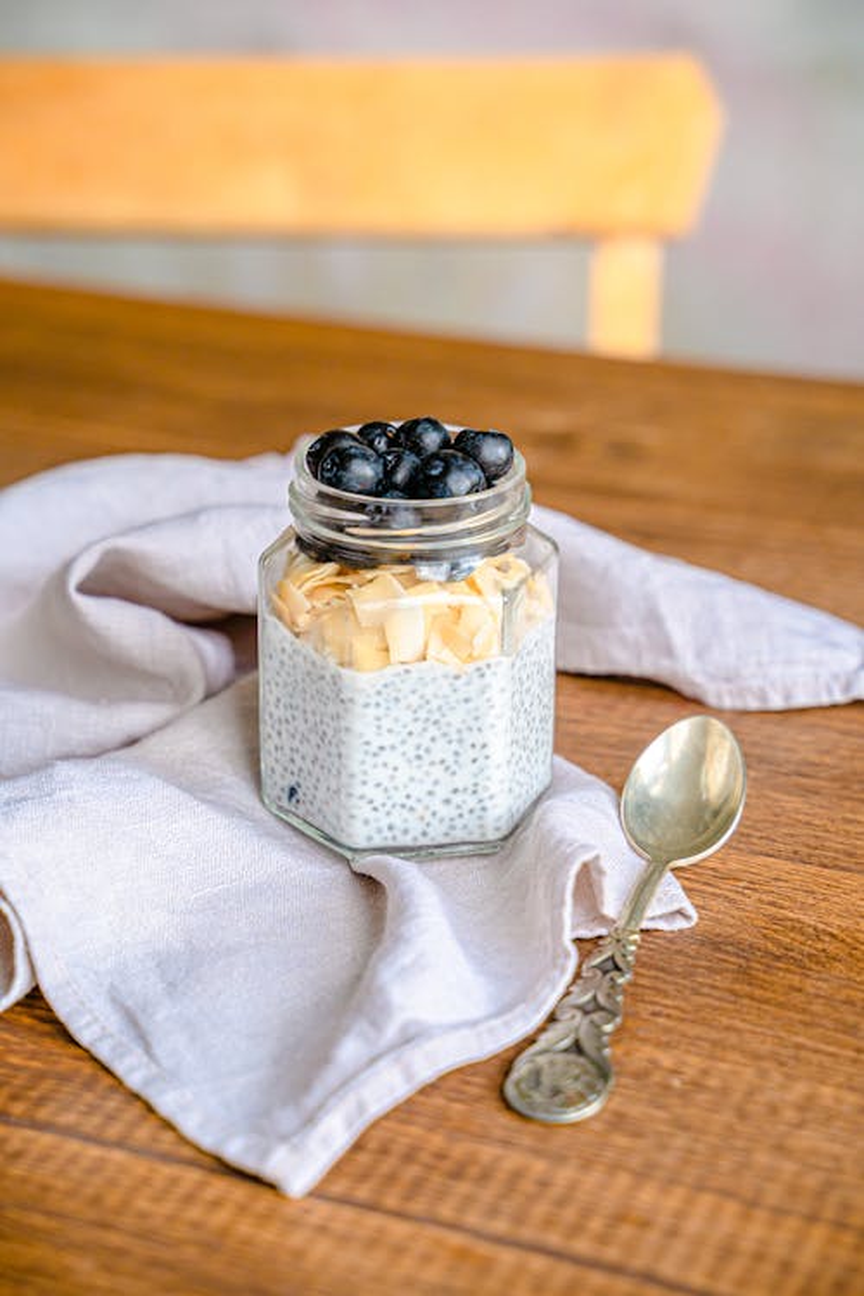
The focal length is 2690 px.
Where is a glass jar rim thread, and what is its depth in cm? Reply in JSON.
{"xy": [408, 520], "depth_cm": 59.4}
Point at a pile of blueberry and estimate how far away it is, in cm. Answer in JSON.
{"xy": [410, 460], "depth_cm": 60.2}
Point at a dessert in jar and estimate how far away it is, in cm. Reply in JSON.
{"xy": [408, 643], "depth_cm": 60.0}
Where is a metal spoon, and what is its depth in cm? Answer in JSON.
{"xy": [666, 837], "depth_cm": 62.4}
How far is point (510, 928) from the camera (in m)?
0.592
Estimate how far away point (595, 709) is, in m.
0.703
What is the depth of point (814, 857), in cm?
63.0
